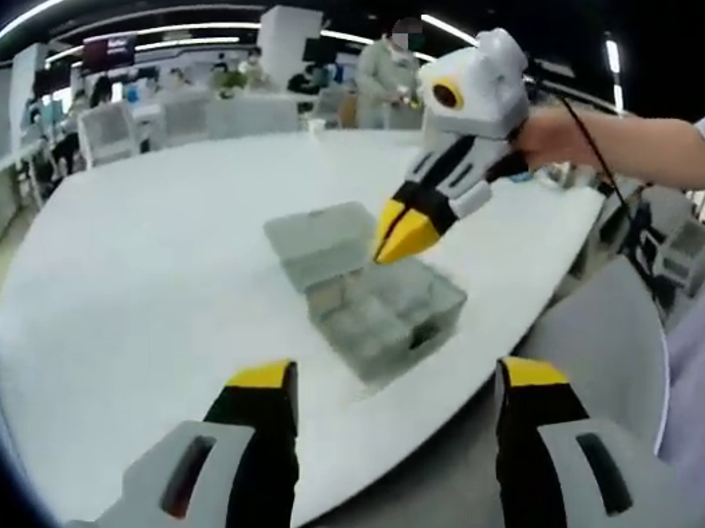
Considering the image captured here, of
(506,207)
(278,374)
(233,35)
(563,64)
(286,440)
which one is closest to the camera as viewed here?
(286,440)

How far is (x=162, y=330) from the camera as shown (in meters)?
0.291

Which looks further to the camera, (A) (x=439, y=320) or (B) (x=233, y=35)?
(B) (x=233, y=35)

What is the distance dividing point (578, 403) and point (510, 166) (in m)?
0.199

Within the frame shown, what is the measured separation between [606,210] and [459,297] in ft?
3.913

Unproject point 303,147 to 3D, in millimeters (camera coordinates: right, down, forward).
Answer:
(-196, -431, 1000)

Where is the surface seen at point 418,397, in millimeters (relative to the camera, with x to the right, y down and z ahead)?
(63, 140, 266)

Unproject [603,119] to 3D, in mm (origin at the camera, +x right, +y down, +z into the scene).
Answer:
(242, -138, 167)

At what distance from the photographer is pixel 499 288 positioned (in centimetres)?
42.3

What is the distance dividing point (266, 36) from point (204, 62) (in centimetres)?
143.5

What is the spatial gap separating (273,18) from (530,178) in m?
5.473

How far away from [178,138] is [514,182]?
218.6 centimetres

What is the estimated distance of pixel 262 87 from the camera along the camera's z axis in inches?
114.78

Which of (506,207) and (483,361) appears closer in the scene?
(483,361)

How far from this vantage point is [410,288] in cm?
33.7

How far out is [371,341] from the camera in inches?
10.86

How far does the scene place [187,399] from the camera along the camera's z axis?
0.759 feet

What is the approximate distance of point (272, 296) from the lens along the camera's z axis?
37.0 cm

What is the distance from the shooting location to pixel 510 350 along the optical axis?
321 millimetres

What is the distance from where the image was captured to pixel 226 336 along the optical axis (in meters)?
0.306

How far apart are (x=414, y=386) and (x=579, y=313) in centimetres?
24.0

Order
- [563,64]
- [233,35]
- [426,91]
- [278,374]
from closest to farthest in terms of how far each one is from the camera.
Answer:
[278,374] → [426,91] → [563,64] → [233,35]

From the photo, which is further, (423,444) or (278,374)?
(423,444)
